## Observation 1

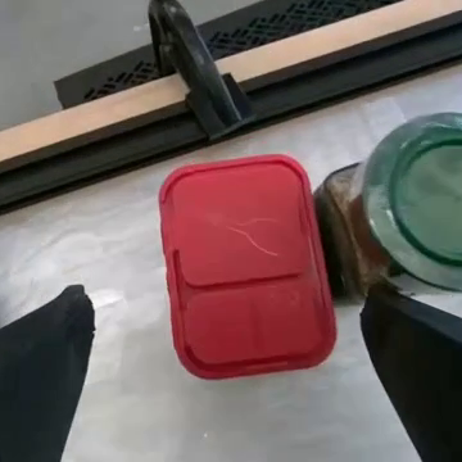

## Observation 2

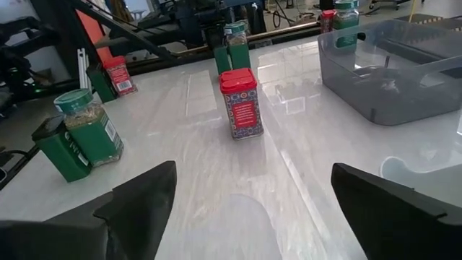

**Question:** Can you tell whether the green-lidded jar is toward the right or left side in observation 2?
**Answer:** left

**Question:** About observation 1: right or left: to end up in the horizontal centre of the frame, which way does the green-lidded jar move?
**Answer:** left

